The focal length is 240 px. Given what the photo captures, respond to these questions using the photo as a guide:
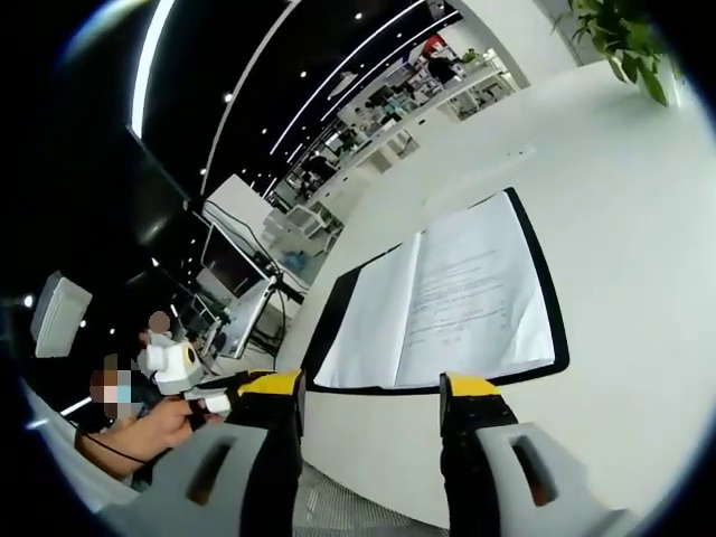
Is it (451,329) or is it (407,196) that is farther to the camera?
(407,196)

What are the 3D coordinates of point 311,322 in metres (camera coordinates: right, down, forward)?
(-0.147, 0.128, 0.597)

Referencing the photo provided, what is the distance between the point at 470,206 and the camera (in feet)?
1.297

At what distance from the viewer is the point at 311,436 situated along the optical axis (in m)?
0.310

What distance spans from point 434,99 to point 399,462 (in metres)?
3.213

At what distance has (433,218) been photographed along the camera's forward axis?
1.575ft

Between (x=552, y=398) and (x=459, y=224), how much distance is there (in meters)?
0.309

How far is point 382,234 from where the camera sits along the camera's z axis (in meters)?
0.629

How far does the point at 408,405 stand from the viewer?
242mm

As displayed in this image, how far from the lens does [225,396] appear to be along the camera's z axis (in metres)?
0.236

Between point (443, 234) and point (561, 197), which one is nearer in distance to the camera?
point (561, 197)

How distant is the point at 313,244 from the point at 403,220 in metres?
3.301

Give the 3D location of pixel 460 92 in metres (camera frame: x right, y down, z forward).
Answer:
(0.884, -1.733, 1.633)

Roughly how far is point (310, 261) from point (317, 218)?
0.937 metres

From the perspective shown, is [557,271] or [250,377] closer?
[557,271]

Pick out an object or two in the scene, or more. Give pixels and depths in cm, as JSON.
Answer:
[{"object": "folder", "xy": [329, 318], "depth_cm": 53.4}]

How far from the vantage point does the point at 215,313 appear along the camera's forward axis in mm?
1276

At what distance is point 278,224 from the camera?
146.60 inches
